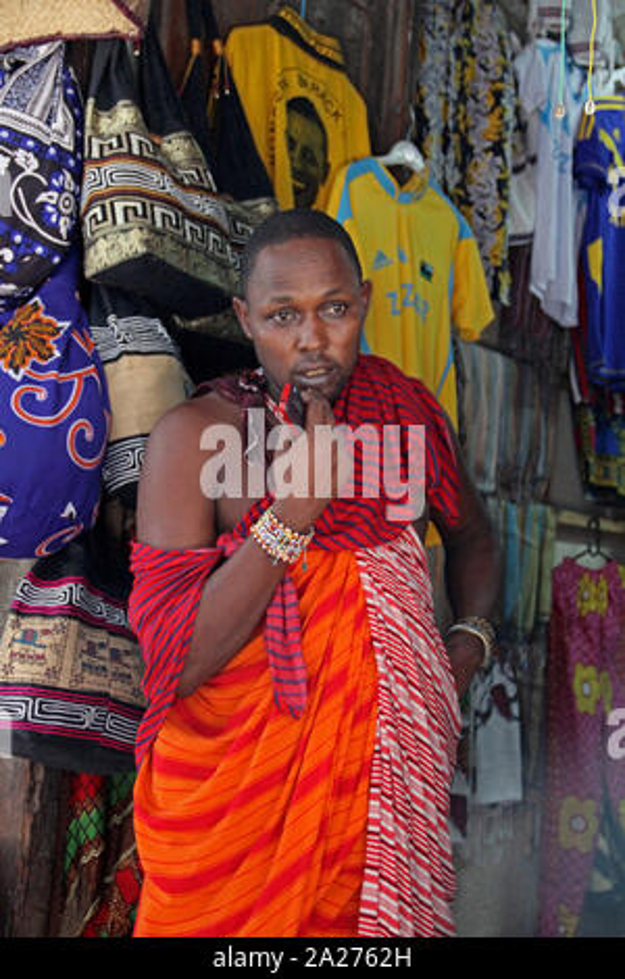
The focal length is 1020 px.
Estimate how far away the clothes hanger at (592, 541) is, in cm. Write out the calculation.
Edge pixels: (594, 516), (593, 559)
True span: about 20.0 cm
Span in the image = sqrt((594 - 593)^2 + (559 - 516)^2) = 43 px
Distance = focal length * true span / span in the image = 1020 * 20.0 / 43 = 474.4 cm
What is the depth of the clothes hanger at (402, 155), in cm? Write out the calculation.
Edge pixels: (377, 158), (425, 168)
True span: about 16.0 cm
Span in the image = sqrt((425 - 377)^2 + (168 - 158)^2) = 49 px
Distance = focal length * true span / span in the image = 1020 * 16.0 / 49 = 333.1 cm
